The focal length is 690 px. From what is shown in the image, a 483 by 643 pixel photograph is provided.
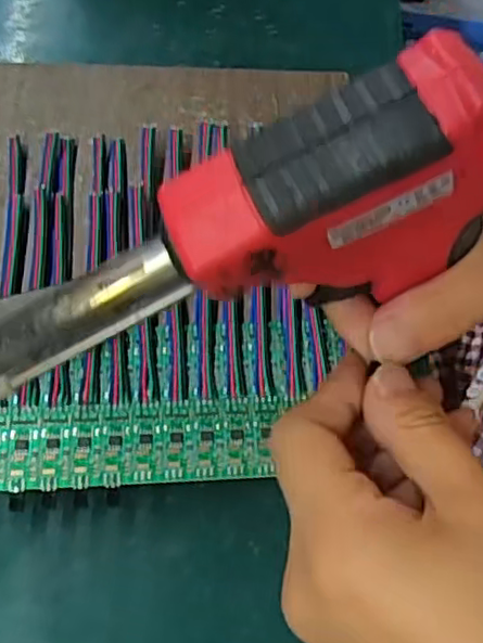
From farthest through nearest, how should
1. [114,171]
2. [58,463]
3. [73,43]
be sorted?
[73,43], [114,171], [58,463]

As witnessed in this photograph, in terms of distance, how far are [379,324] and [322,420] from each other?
0.122 ft

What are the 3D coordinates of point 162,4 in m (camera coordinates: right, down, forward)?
(-0.048, -0.192, 0.408)

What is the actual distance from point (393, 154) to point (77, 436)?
0.180 metres

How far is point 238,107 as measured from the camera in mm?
339

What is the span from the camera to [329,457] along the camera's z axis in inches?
7.44

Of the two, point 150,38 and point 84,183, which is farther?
point 150,38

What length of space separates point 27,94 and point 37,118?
0.015m

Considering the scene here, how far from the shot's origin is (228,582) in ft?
0.941

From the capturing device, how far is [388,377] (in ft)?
0.696

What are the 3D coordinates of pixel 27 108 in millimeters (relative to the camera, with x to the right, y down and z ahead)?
(-104, -103, 331)

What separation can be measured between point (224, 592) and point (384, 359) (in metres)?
0.129

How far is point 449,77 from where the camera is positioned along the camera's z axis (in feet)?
0.485

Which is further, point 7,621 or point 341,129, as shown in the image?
point 7,621

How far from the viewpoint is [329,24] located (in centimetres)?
40.3

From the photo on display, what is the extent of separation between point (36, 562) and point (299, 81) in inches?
10.08

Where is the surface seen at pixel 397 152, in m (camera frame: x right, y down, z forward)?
(0.034, -0.037, 0.149)

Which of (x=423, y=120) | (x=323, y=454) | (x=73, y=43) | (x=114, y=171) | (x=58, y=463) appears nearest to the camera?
(x=423, y=120)

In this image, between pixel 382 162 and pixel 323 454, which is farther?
pixel 323 454

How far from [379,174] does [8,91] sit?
247mm

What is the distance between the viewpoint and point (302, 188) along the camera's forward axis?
0.152 metres

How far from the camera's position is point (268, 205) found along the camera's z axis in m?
0.154

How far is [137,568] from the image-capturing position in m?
0.288
